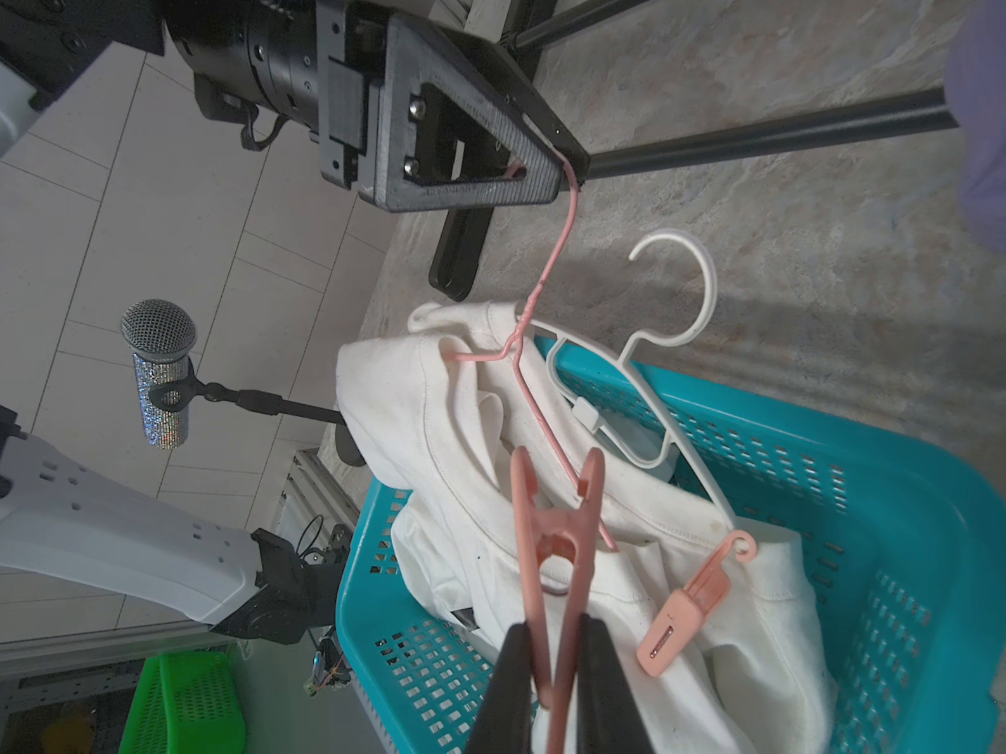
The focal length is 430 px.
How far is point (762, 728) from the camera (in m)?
0.195
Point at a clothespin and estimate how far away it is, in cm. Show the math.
Position in the image: (693, 602)
Edge pixels: (641, 667), (748, 533)
Apparent size = sqrt((748 - 641)^2 + (667 - 533)^2) = 171 px
Actual size: about 7.7 cm
Depth = focal length * actual size / apparent size = 430 * 7.7 / 171 = 19.4 cm
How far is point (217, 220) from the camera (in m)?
0.585
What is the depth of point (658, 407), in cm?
20.3
